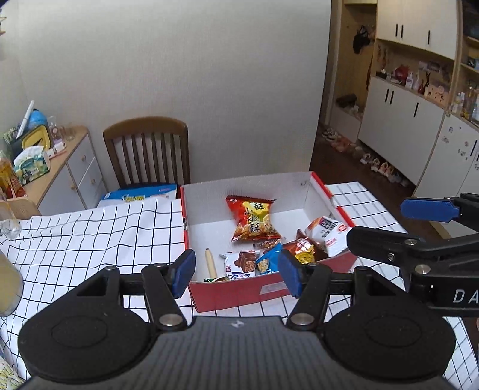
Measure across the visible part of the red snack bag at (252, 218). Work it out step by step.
Actual size ≈ 8.6 cm
Edges: (249, 197), (256, 240)
Apparent size = √((256 − 249)² + (240 − 197)²) = 44 px
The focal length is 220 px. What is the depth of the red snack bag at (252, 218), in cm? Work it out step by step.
Distance from the camera = focal length × actual size / apparent size = 220 × 8.6 / 44 = 43.0 cm
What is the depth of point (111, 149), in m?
0.989
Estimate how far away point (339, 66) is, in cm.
229.9
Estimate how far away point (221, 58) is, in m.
0.883
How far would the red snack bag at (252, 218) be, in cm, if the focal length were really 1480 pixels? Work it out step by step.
Distance from the camera = focal length × actual size / apparent size = 1480 × 8.6 / 44 = 289.3 cm
